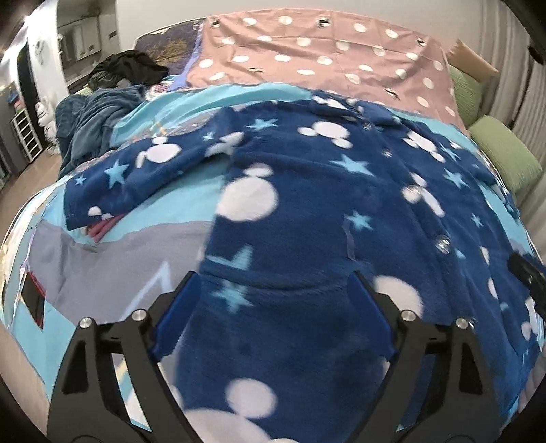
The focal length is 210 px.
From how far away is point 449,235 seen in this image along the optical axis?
16.3 centimetres

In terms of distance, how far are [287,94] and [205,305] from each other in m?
0.70

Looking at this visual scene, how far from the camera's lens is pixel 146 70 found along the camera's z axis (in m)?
0.74

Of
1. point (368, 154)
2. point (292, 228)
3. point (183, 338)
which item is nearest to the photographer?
point (183, 338)

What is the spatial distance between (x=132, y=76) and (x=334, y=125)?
1.06 m

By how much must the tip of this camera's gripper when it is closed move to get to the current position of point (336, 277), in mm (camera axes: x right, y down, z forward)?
(47, 10, 14)

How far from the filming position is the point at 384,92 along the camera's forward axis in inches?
27.89

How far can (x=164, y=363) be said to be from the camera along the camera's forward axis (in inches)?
4.70

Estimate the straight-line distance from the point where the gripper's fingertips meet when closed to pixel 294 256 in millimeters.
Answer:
35

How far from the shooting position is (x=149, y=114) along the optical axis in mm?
621

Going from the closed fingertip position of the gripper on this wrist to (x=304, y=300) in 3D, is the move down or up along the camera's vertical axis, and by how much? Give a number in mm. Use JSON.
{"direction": "down", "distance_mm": 23}

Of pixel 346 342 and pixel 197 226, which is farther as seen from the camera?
pixel 197 226

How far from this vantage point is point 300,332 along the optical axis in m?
0.12

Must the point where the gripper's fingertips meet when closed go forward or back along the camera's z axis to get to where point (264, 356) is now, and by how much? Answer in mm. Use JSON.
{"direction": "back", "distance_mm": 20}

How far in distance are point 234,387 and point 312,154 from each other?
25.8 centimetres

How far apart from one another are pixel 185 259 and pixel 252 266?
7.3cm

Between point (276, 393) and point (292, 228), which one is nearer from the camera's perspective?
point (276, 393)

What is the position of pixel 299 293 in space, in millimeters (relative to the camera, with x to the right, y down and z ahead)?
(19, 54, 139)

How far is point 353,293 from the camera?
0.10 m

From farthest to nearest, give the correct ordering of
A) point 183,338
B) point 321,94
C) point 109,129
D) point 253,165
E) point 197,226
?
point 109,129 → point 321,94 → point 253,165 → point 197,226 → point 183,338

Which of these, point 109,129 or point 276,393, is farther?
point 109,129

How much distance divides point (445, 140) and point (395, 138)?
7.57 inches

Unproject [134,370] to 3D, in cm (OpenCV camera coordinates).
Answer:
(-4.4, 4.9, 4.1)

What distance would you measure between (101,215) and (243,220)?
0.963 ft

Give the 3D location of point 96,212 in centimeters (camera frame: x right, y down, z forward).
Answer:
(-31.4, -0.8, 27.5)

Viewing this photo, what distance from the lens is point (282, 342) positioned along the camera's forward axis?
0.12m

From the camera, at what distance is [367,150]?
281 mm
